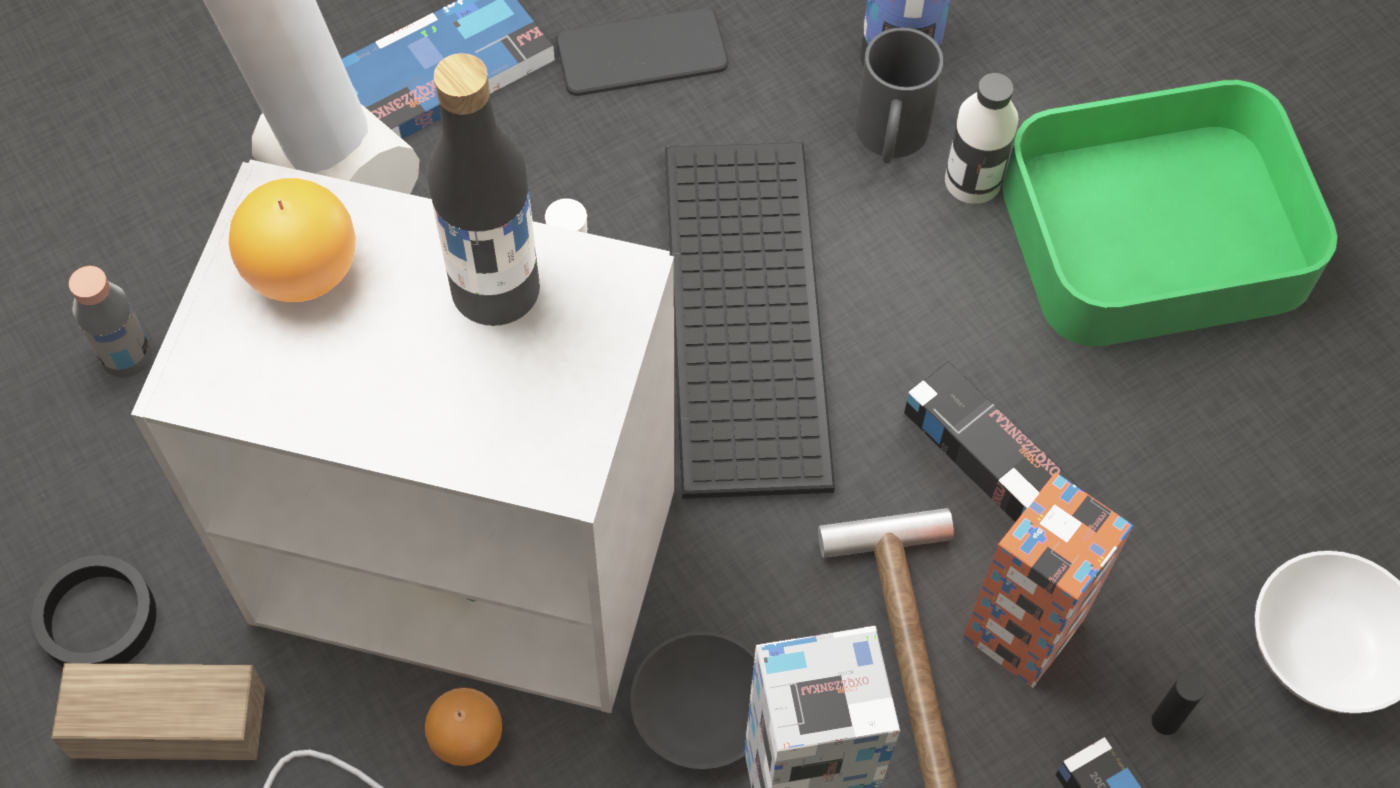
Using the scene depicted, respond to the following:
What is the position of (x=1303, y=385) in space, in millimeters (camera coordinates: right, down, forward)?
(534, -8, 1665)

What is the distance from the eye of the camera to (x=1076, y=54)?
1.834 meters

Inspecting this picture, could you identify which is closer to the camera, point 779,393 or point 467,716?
point 467,716

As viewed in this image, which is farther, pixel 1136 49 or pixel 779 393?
pixel 1136 49

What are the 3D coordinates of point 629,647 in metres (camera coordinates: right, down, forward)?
(-0.058, 0.208, 1.542)

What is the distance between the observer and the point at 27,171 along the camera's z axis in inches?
69.12

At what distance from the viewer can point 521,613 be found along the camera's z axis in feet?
5.078

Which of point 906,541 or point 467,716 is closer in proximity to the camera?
point 467,716

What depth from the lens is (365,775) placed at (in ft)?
4.876

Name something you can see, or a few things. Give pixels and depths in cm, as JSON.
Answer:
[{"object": "bottle", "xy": [982, 141], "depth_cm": 166.6}]

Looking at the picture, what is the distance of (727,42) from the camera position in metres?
1.836

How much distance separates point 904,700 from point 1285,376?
464mm

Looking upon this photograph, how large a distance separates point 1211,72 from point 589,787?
0.918 metres

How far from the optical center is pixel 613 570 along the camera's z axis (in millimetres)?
1334

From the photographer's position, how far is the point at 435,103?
1.768 m

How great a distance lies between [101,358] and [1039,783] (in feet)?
2.851

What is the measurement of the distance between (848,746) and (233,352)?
48.1 cm

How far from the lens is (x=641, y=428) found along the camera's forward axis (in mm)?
1312
